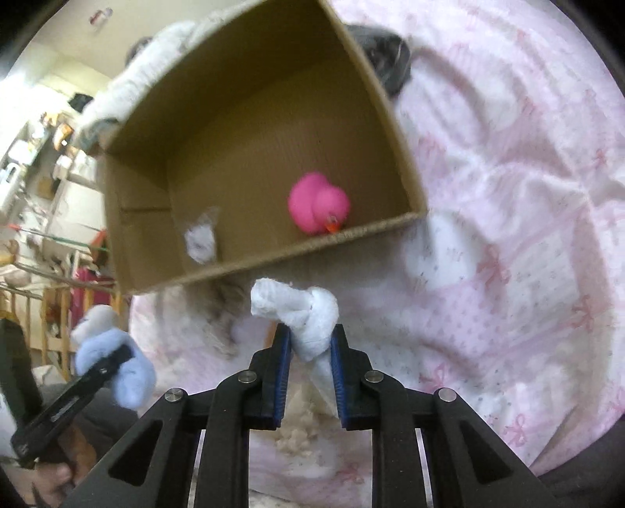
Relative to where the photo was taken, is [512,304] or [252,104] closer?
[512,304]

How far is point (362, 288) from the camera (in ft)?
0.53

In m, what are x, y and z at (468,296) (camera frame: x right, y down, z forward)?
(0.095, 0.015, 0.121)

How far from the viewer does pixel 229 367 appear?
0.700 ft

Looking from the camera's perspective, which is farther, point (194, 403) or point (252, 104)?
point (252, 104)

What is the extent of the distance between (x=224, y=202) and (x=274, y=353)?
197 mm

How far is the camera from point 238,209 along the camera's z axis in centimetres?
23.2

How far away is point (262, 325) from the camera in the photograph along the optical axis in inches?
7.99

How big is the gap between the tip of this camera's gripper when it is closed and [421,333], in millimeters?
66

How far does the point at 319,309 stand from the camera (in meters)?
0.11

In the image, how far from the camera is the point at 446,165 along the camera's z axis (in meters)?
0.16

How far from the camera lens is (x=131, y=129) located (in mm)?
173

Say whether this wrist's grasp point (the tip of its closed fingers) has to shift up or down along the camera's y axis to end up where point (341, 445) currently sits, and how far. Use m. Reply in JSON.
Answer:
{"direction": "down", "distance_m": 0.089}

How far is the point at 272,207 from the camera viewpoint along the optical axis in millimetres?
216

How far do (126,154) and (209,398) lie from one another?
30.3 centimetres

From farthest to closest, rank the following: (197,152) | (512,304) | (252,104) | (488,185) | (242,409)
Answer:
(197,152) > (252,104) > (488,185) > (512,304) > (242,409)

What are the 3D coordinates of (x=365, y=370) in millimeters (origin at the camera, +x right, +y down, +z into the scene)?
(21, 38, 84)

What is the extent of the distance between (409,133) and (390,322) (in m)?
0.16

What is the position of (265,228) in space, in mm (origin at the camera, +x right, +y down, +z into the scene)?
(-43, -40, 221)

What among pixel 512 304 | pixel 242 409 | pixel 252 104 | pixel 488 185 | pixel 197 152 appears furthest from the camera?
pixel 197 152

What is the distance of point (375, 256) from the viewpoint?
6.33 inches

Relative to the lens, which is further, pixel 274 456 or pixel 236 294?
pixel 236 294

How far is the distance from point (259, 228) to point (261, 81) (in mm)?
157

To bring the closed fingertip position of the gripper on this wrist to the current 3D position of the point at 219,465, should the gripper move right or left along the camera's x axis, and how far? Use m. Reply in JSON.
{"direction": "left", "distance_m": 0.022}

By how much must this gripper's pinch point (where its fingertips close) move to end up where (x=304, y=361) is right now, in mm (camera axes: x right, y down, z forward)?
(-4, 7, -19)

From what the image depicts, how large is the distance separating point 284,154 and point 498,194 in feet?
0.60

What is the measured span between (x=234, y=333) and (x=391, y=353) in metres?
0.14
